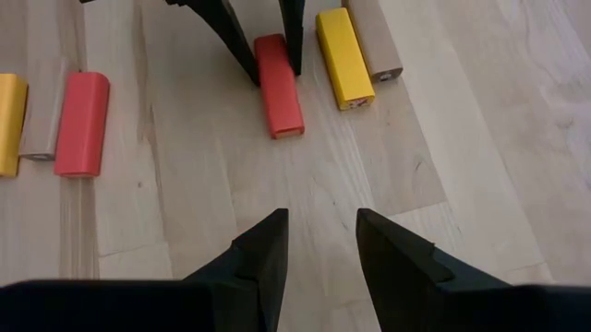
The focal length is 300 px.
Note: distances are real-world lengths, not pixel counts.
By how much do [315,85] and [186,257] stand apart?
151 millimetres

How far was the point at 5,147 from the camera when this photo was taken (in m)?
0.205

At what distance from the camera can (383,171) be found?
0.674ft

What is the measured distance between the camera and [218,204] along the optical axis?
0.203 meters

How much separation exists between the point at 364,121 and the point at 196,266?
151 mm

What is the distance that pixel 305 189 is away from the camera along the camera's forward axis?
0.204 m

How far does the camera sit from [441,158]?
0.678 feet

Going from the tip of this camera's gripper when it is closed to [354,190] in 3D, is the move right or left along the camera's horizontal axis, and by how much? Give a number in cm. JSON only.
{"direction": "right", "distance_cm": 2.8}

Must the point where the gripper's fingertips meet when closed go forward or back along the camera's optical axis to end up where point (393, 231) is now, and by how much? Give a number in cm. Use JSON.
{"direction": "back", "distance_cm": 2.6}

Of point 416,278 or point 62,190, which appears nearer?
point 416,278

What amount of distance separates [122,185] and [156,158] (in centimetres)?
3.0

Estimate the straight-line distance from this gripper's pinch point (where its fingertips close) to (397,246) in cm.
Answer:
3.9

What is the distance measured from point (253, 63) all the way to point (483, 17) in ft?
0.605

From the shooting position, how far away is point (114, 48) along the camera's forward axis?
0.773 feet

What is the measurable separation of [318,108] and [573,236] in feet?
0.614

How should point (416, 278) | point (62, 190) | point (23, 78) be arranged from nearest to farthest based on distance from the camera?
point (416, 278) < point (62, 190) < point (23, 78)

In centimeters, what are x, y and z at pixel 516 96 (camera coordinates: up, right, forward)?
(5.2, 16.0, 21.6)

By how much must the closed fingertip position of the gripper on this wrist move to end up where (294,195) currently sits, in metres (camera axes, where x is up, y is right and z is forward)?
(-0.001, -0.013, 0.094)

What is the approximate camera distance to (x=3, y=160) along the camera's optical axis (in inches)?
8.00

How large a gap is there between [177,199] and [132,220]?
0.033 meters

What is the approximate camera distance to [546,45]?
0.226 m

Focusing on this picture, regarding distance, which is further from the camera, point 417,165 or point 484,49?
point 484,49

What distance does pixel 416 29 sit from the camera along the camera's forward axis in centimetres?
23.2

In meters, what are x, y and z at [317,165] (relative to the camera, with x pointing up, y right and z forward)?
(0.002, 0.014, 0.208)

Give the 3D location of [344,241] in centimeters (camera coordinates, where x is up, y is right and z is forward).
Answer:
(-4.8, 3.1, 19.5)

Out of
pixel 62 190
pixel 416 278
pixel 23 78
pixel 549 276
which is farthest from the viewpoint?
pixel 23 78
